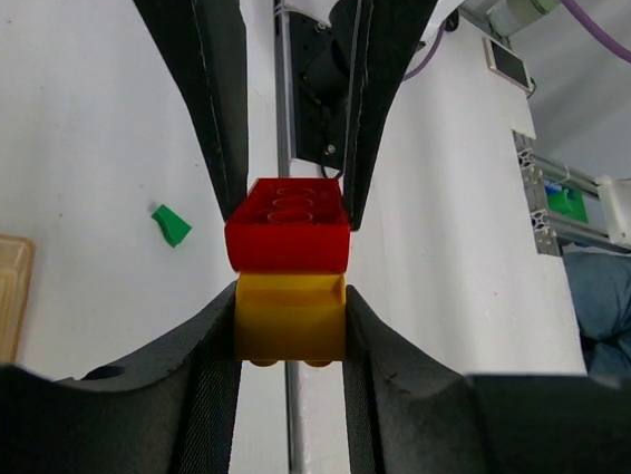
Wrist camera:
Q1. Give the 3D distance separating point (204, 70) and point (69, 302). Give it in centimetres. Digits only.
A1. 27.7

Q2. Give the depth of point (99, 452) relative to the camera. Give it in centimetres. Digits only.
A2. 5.2

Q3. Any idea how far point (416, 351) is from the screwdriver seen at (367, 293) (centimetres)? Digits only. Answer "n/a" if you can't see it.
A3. n/a

